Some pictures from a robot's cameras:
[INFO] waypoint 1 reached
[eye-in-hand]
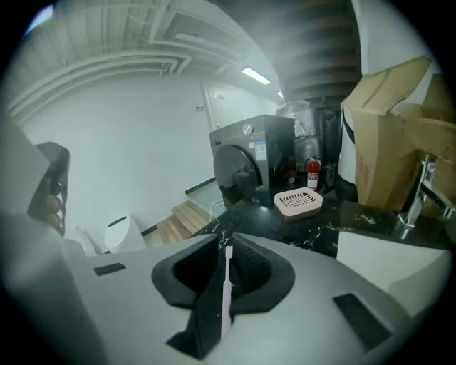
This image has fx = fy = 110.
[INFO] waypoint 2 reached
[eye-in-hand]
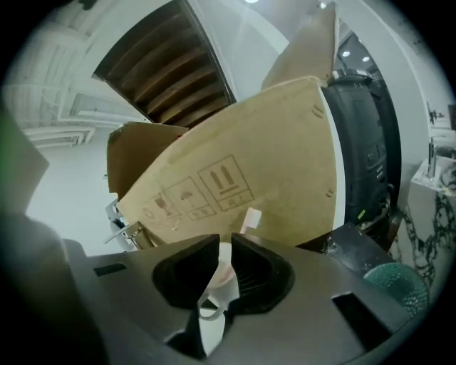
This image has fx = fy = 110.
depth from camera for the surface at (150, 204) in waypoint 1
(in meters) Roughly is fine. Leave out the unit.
1.5
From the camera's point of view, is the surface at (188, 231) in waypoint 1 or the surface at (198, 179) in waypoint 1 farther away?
surface at (198, 179) in waypoint 1
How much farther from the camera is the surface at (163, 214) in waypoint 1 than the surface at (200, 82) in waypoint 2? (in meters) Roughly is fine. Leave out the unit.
0.5
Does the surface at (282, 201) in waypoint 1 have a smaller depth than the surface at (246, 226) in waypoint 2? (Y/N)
N
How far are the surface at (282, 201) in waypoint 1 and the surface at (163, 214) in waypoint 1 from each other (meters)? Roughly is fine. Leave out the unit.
1.9
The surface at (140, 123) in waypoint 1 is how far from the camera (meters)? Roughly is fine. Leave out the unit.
1.3
